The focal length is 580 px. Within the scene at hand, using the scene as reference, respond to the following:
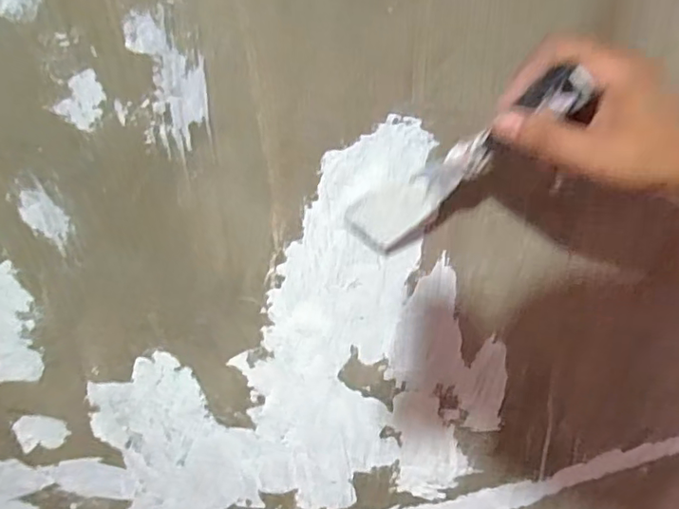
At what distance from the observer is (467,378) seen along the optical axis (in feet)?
2.021

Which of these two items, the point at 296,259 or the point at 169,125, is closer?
the point at 169,125

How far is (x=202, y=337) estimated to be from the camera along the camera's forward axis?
55.0 centimetres

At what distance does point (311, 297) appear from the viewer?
1.758ft

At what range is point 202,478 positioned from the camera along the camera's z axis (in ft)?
2.203

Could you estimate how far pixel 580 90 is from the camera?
1.122 feet

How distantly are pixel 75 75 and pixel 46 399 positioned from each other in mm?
342

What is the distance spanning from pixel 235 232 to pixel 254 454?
29.4 cm

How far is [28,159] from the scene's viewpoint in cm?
43.6

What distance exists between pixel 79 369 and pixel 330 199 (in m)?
0.304

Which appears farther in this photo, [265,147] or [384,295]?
[384,295]

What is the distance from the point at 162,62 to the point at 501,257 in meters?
0.330

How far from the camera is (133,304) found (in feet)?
1.701

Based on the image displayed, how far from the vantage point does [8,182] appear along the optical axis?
1.460 ft

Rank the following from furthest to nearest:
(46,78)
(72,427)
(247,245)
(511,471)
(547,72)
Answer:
1. (511,471)
2. (72,427)
3. (247,245)
4. (46,78)
5. (547,72)

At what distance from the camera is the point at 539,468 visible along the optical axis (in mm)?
721

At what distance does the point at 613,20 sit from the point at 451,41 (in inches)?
4.92

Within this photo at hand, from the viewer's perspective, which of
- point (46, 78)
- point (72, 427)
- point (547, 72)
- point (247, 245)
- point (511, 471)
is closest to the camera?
point (547, 72)

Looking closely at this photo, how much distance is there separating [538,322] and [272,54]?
1.221ft

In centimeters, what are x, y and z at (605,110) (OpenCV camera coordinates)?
(15.3, -8.3, 33.3)

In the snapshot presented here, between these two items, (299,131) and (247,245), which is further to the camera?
(247,245)

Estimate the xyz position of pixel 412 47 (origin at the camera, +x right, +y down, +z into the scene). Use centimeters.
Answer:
(5.4, -15.3, 42.5)

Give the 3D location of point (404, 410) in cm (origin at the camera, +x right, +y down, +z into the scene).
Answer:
(7.1, 17.3, 63.6)
